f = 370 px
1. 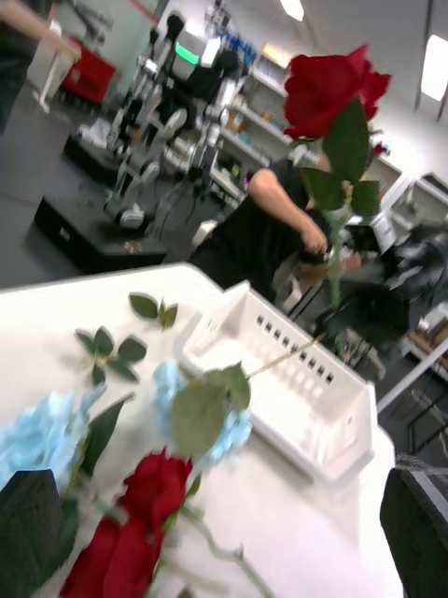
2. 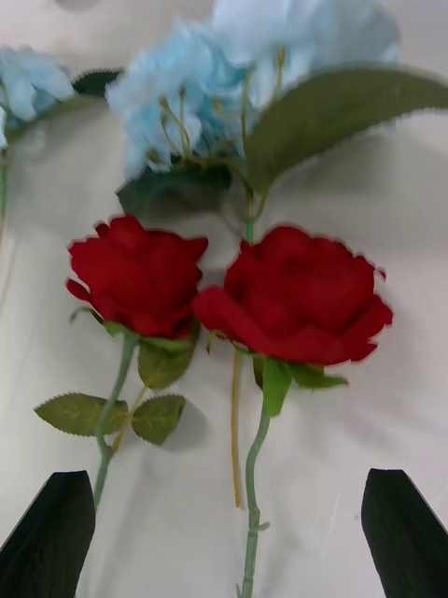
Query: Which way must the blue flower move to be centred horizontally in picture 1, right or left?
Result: Right.
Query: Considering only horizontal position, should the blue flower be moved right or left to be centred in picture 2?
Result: Left.
